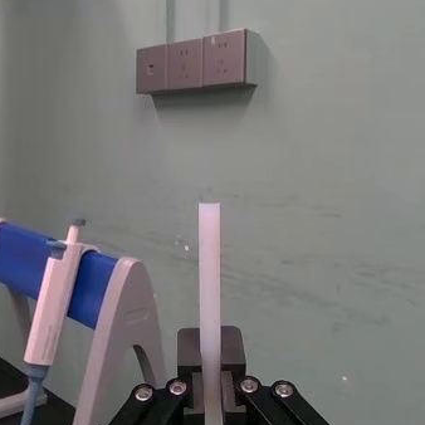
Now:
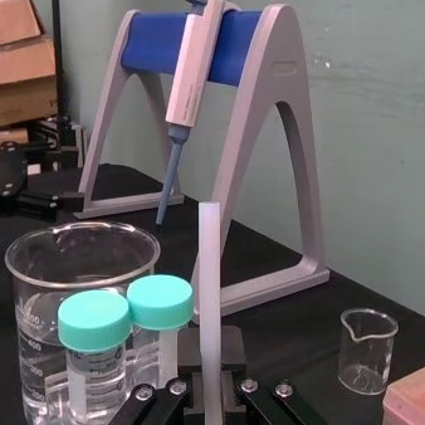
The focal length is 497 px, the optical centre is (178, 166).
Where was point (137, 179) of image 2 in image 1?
[0, 371]
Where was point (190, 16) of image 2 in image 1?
[50, 260]
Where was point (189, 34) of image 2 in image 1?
[48, 278]
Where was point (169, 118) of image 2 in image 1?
[27, 358]
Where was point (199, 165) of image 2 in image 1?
[67, 331]
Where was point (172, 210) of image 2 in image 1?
[34, 416]
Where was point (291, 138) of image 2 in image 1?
[145, 372]
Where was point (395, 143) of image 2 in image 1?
[247, 327]
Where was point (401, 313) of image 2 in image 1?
out of view
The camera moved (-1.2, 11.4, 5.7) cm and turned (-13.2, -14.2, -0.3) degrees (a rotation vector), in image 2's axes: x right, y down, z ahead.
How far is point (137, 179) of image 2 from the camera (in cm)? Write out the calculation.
In image 1: (0, 371)
Lens distortion: small
Corrected for the turn = (0, 371) rotated by (13.2, 14.2, 0.3) degrees = (136, 239)
Parallax in y = 239 − 179 = 60 px
Pixels from centre = 239 − 166 = 73 px
Depth = (focal length × move down − pixels from centre × move ahead) ÷ parallax = (497 × 11.4 − 73 × 5.7) ÷ 60 = (5665.8 − 416.1) ÷ 60 = 5249.7 ÷ 60 = 87.5 cm
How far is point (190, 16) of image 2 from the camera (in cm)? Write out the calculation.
In image 1: (50, 260)
Lens distortion: small
Corrected for the turn = (50, 260) rotated by (13.2, 14.2, 0.3) degrees = (177, 142)
Parallax in y = 142 − 16 = 126 px
Pixels from centre = 142 − 166 = -24 px
Depth = (focal length × move down − pixels from centre × move ahead) ÷ parallax = (497 × 11.4 − (-24) × 5.7) ÷ 126 = (5665.8 − (-136.8)) ÷ 126 = 5802.6 ÷ 126 = 46.1 cm
